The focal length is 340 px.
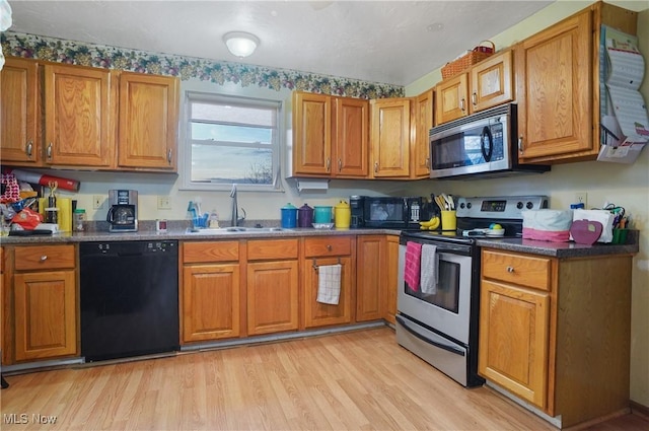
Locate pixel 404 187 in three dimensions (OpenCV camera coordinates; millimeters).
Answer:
(883, -315, 3816)

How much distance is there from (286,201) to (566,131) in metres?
2.30

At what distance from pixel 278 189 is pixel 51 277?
1.86m

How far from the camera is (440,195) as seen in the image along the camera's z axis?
3166 millimetres

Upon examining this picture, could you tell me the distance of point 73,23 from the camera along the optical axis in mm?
2510

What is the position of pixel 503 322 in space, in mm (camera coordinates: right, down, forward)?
(995, 597, 1913)

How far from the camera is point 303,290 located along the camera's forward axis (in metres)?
2.84

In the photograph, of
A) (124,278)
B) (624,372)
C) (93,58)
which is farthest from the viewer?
(93,58)

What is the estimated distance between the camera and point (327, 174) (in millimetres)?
3234

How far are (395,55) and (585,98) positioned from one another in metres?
1.64

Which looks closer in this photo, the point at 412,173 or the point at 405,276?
the point at 405,276

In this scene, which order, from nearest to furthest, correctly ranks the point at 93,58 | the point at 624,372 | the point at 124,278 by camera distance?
the point at 624,372 → the point at 124,278 → the point at 93,58

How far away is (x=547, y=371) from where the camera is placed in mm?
1680

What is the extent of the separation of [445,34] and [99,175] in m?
2.97

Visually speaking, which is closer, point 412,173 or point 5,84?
point 5,84

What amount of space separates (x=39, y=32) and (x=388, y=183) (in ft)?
10.8

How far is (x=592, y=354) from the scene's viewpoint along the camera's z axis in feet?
5.75

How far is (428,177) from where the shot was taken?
3109 mm

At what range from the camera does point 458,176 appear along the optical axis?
273 cm

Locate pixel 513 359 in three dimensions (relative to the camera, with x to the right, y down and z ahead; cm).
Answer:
(102, 78, 185)

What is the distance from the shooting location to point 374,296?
10.1 ft

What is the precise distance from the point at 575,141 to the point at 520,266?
2.38 feet

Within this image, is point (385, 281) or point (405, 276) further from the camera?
point (385, 281)
